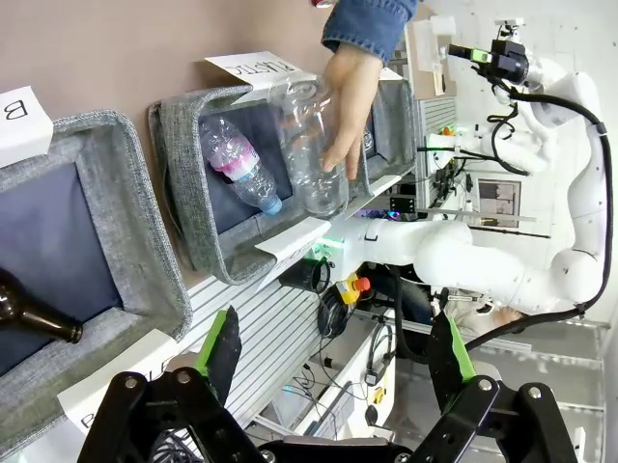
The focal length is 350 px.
Input: Estimate the camera's range to the surface at x=266, y=225.
(A) 100 cm
(B) 195 cm
(C) 52 cm
Output: C
Input: From where this photo was taken, how far away is the surface at x=49, y=306?
(A) 20 cm
(B) 28 cm
Output: B
Input: Estimate the extra distance from the camera to the surface at x=344, y=351 compared with the surface at x=123, y=16.
(A) 148 cm
(B) 36 cm
(C) 18 cm
(D) 73 cm
Output: D
Input: The surface at x=71, y=146 and the surface at x=170, y=380: which one is nearer to the camera?
(A) the surface at x=71, y=146
(B) the surface at x=170, y=380
Output: B
Input: Estimate the camera's range to the surface at x=345, y=421.
(A) 23 cm
(B) 96 cm
(C) 47 cm
Output: B
